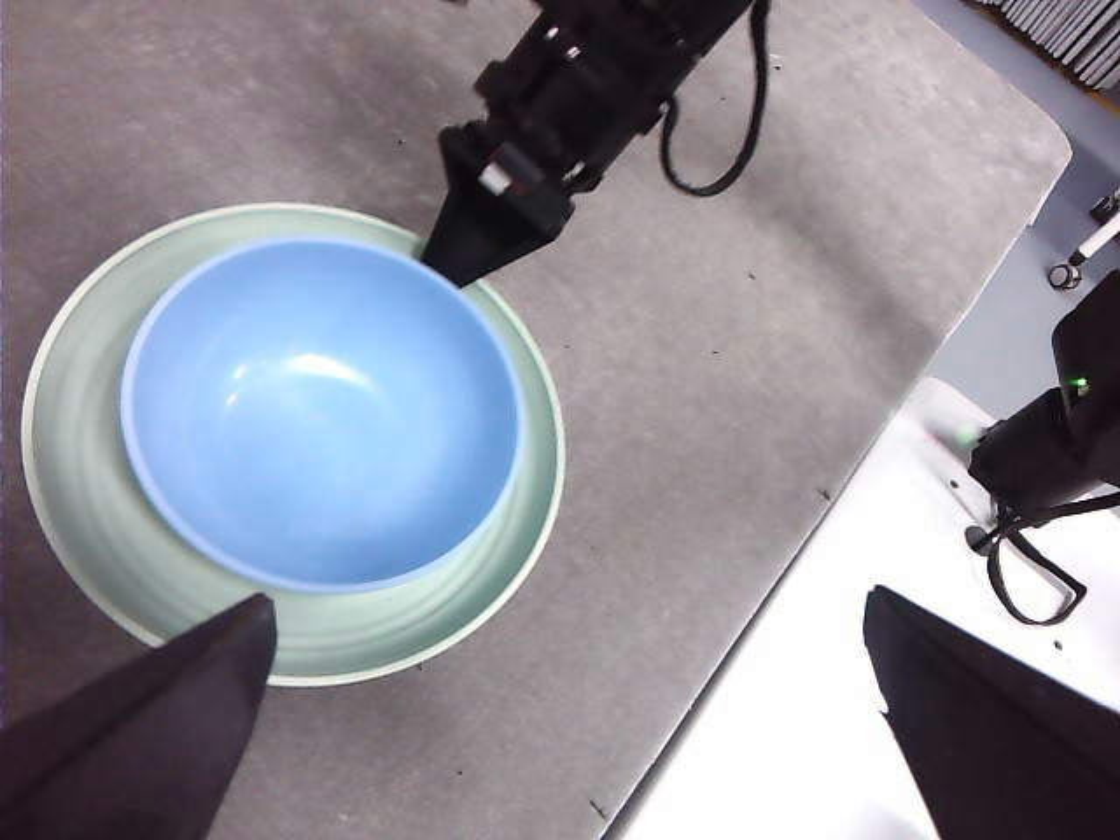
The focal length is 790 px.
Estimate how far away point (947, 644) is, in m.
0.098
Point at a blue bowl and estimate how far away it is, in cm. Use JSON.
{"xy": [321, 401], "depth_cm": 36.4}
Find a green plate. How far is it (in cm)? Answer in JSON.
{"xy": [153, 585], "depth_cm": 28.7}
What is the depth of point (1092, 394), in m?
0.425
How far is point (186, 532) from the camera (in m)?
0.280
